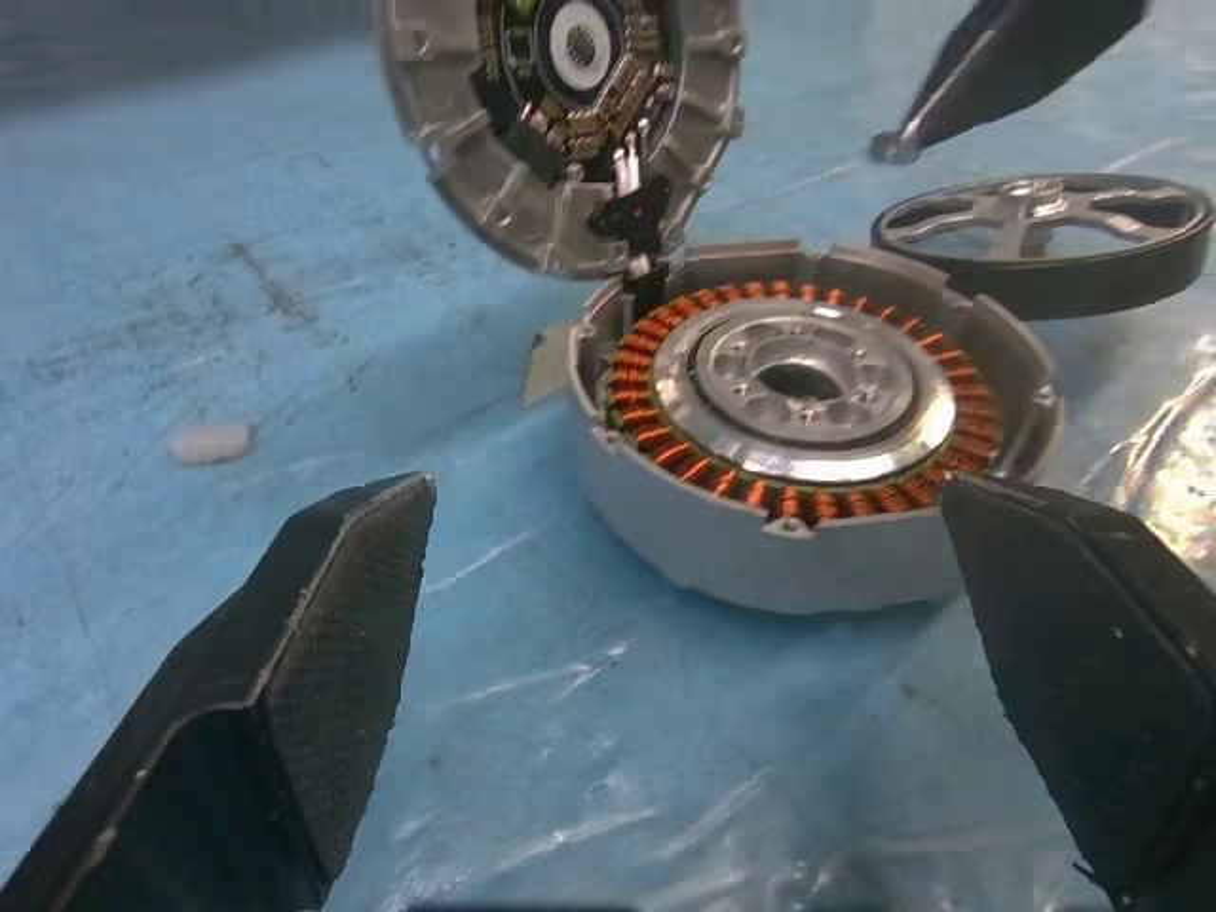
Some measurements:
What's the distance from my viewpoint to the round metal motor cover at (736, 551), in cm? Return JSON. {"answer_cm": 12.5}
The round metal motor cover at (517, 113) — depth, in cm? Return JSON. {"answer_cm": 14.7}
